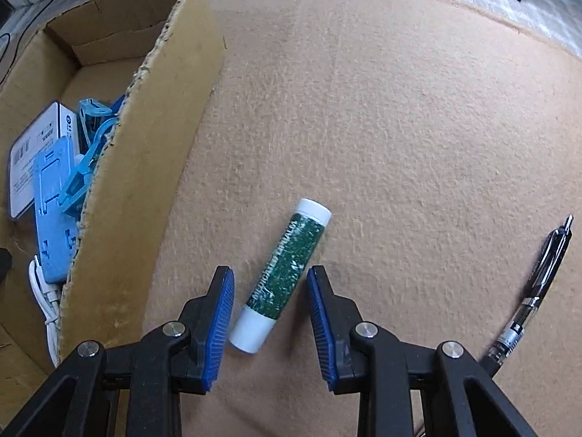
object width the green lip balm tube - 0.6 inches
depth to the cardboard box seen at (x=146, y=40) - 6.7 inches
the green lip balm tube depth from viewpoint - 4.5 inches
